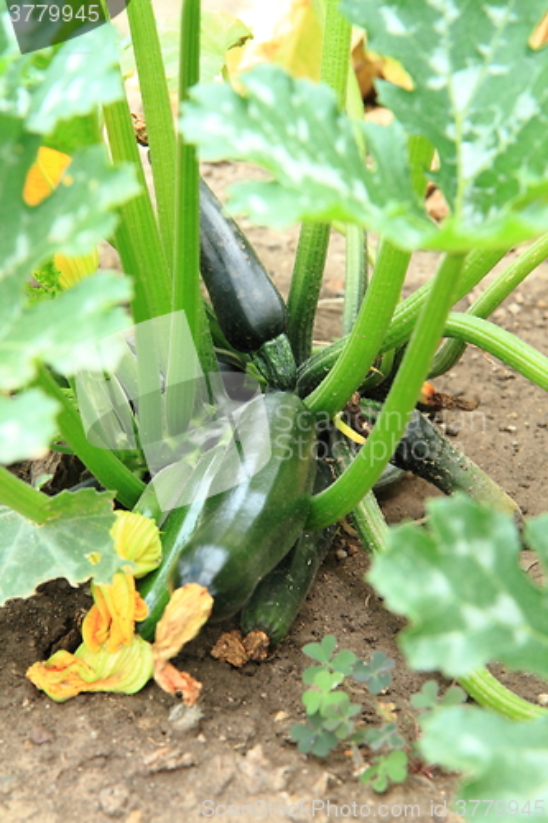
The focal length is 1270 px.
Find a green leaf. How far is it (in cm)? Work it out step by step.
Position in the image: (306, 155)
Opposite edges: (191, 96), (435, 227)
Apparent span = √((435 − 191)² + (227 − 96)²) = 277 px
True span ≈ 15.5 cm
Depth = focal length × true span ÷ apparent span = 1270 × 15.5 ÷ 277 = 71.1 cm
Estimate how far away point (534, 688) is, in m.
0.903
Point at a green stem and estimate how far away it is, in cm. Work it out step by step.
Position in the image: (369, 313)
Opposite edges: (329, 415), (428, 145)
Apparent span = √((428 − 329)² + (415 − 145)²) = 288 px
True span ≈ 20.3 cm
Depth = focal length × true span ÷ apparent span = 1270 × 20.3 ÷ 288 = 89.5 cm
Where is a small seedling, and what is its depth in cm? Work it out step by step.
Position in the image: (344, 711)
Opposite edges: (305, 672), (407, 754)
Apparent span = √((407 − 305)² + (754 − 672)²) = 131 px
True span ≈ 8.5 cm
Depth = focal length × true span ÷ apparent span = 1270 × 8.5 ÷ 131 = 82.4 cm
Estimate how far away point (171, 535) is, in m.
0.911
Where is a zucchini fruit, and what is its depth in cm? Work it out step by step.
Position in the image: (254, 512)
Opposite edges: (213, 618), (306, 409)
Apparent span = √((306 − 213)² + (618 − 409)²) = 229 px
True span ≈ 15.6 cm
Depth = focal length × true span ÷ apparent span = 1270 × 15.6 ÷ 229 = 86.5 cm
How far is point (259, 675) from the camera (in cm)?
90.0
